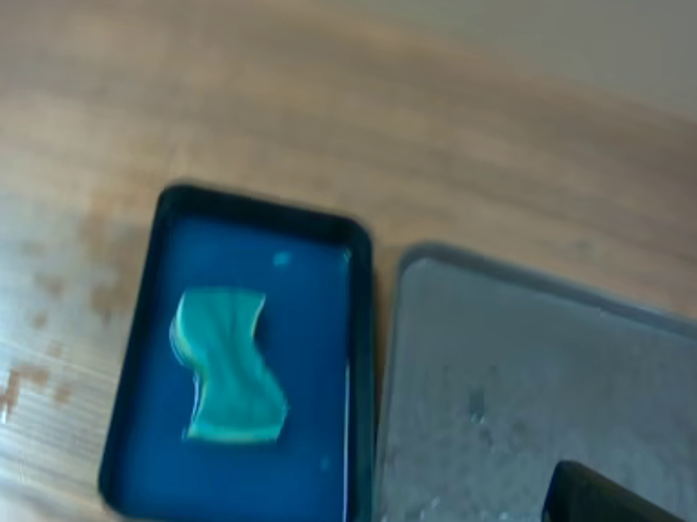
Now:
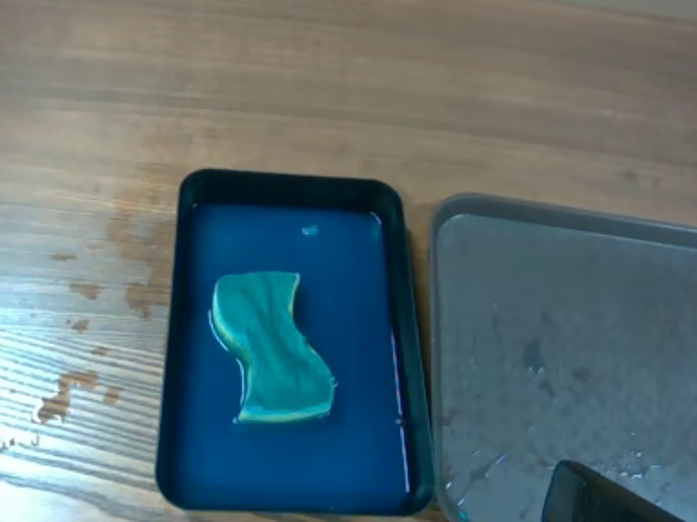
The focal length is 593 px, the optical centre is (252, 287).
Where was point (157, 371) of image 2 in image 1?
[111, 377]
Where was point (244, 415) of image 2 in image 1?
[194, 430]
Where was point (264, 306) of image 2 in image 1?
[227, 325]
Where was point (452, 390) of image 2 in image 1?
[398, 429]
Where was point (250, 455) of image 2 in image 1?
[194, 472]
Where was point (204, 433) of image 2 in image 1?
[151, 446]
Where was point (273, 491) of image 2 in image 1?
[213, 512]
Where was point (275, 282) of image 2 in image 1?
[241, 303]
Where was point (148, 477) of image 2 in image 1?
[89, 483]
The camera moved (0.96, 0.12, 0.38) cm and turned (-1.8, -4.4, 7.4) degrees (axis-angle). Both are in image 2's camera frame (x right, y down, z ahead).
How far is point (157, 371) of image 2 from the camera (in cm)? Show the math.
Same point in image 1: (111, 377)
Lens distortion: small
With the camera's turn undone = (111, 377) rotated by (1.8, 4.4, -7.4) degrees = (170, 371)
Disparity in x = 170 - 157 = 13 px
Pixels from centre = 170 - 252 = -82 px
Depth = (focal length * move right - pixels from centre * move ahead) / disparity = (593 * 0.96 - (-82) * 0.38) / 13 = (569.28 - (-31.16)) / 13 = 600.44 / 13 = 46.2 cm
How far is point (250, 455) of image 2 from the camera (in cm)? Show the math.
Same point in image 1: (194, 472)
Lens distortion: small
With the camera's turn undone = (194, 472) rotated by (1.8, 4.4, -7.4) degrees = (263, 454)
Disparity in x = 263 - 250 = 13 px
Pixels from centre = 263 - 252 = 11 px
Depth = (focal length * move right - pixels from centre * move ahead) / disparity = (593 * 0.96 - 11 * 0.38) / 13 = (569.28 - 4.18) / 13 = 565.1 / 13 = 43.5 cm
